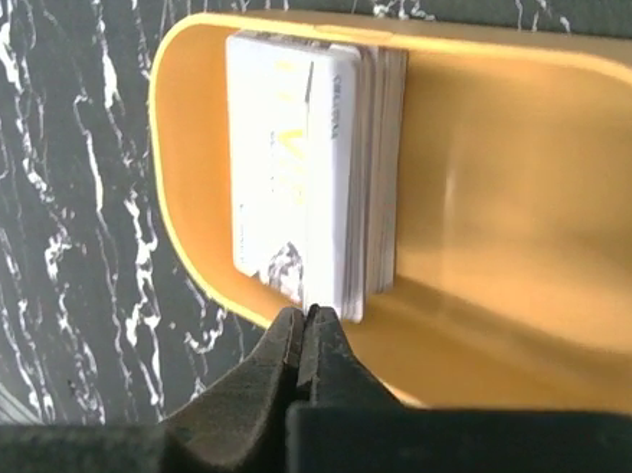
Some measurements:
**Question:** Work out how far pixel [559, 102] is from the camera's viewpoint. Measure in centimeters. Just the number.
**Answer:** 16.2

**Question:** Is pixel [17, 249] nearer than 21cm to the camera or not?
**Answer:** Nope

**Question:** Distance from camera: which is greater, pixel [208, 140] or pixel [138, 191]?
**Answer:** pixel [138, 191]

**Question:** Of the two, pixel [97, 361] and pixel [222, 35], which is closest to the camera?
**Answer:** pixel [222, 35]

**Question:** Guess how far pixel [114, 219] is from the lens. Measure in centimeters. Just the number.
**Answer:** 37.2

**Question:** Compute the norm of the vector from pixel [114, 219] to pixel [222, 35]. Measure in centimeters. Just the number.
**Answer:** 19.6

